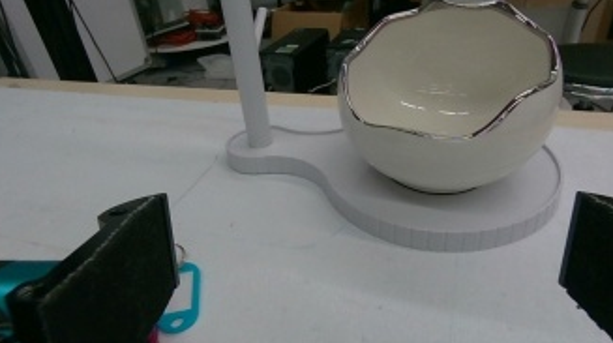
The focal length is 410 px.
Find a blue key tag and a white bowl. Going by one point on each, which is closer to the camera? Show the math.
Blue key tag: at (179, 306), depth ~ 22.1 cm
White bowl: at (448, 90), depth ~ 29.7 cm
Depths: 22.1 < 29.7
Closer: blue key tag
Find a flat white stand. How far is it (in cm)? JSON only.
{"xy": [375, 214], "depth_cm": 25.4}
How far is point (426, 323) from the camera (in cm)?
20.3
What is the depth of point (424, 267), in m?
0.233
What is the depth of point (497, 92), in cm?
27.8
